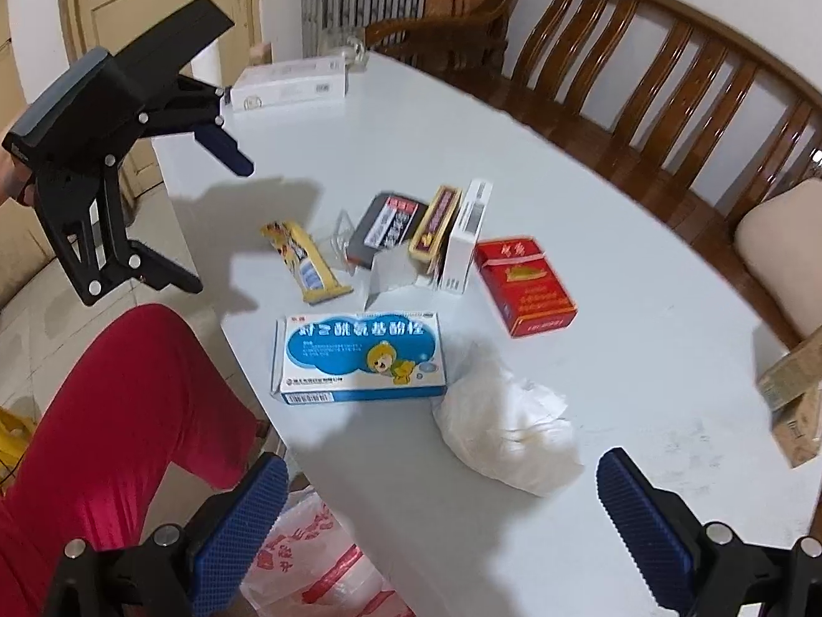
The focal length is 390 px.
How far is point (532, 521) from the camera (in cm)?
22.6
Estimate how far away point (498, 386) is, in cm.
23.9
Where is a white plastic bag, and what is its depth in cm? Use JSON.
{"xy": [311, 585], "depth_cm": 55.3}
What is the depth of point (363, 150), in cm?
41.6
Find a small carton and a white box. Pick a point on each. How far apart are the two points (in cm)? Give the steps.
Small carton: at (328, 357), depth ≈ 24.5 cm
White box: at (467, 228), depth ≈ 27.1 cm
Difference in the image plane ≈ 13.2 cm
Depth difference = 27.1 - 24.5 = 2.6 cm
Distance = sqrt(difference in the image plane^2 + depth difference^2) = sqrt(13.2^2 + 2.6^2) = 13.5 cm
